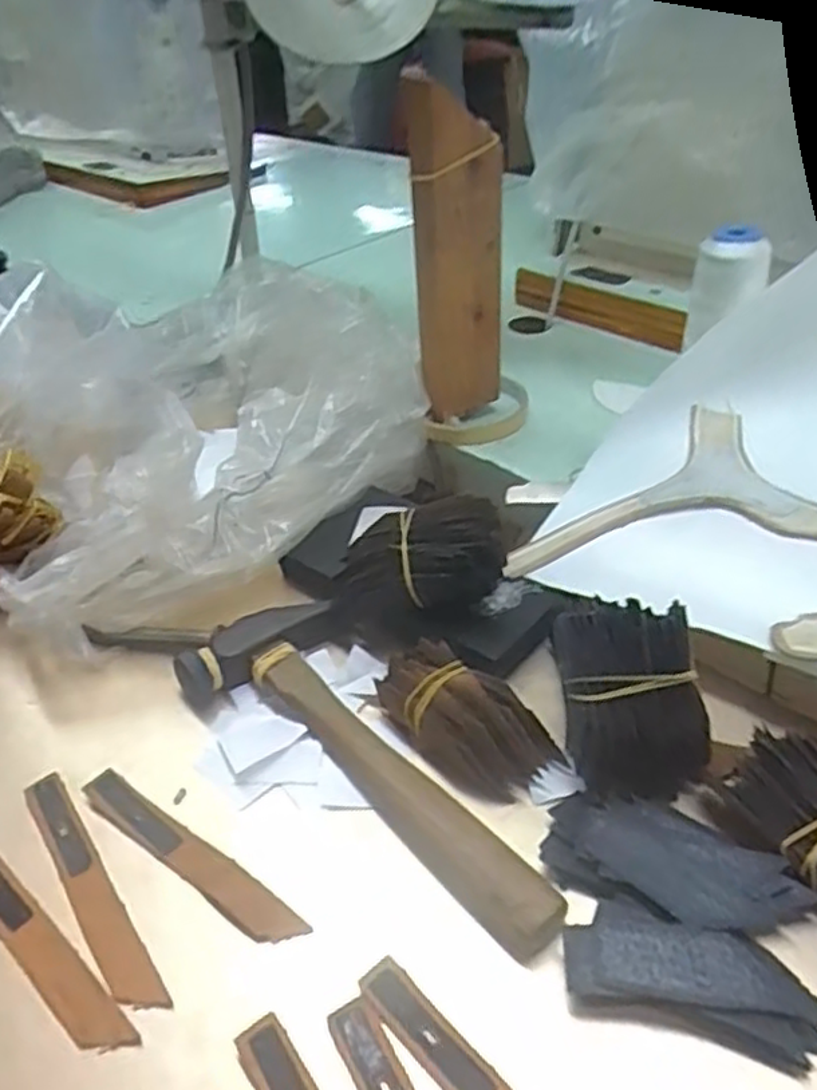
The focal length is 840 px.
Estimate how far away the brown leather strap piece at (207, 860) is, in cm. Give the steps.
Edge pixels: (94, 778), (291, 939)
Actual span ≈ 10.6 cm
Span in the image = √((291 − 94)² + (939 − 778)²) = 254 px
Distance = focal length × actual span / span in the image = 840 × 10.6 / 254 = 35.1 cm
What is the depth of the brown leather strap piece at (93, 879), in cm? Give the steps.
Edge pixels: (34, 781), (147, 1008)
Actual span ≈ 10.4 cm
Span in the image = √((147 − 34)² + (1008 − 781)²) = 254 px
Distance = focal length × actual span / span in the image = 840 × 10.4 / 254 = 34.4 cm
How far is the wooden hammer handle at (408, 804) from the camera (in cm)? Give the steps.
Edge pixels: (262, 653), (551, 942)
Actual span ≈ 17.7 cm
Span in the image = √((551 − 262)² + (942 − 653)²) = 409 px
Distance = focal length × actual span / span in the image = 840 × 17.7 / 409 = 36.4 cm
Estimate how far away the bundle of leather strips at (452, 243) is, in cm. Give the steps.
Edge pixels: (420, 68), (449, 421)
Actual span ≈ 20.7 cm
Span in the image = √((449 − 420)² + (421 − 68)²) = 354 px
Distance = focal length × actual span / span in the image = 840 × 20.7 / 354 = 49.1 cm
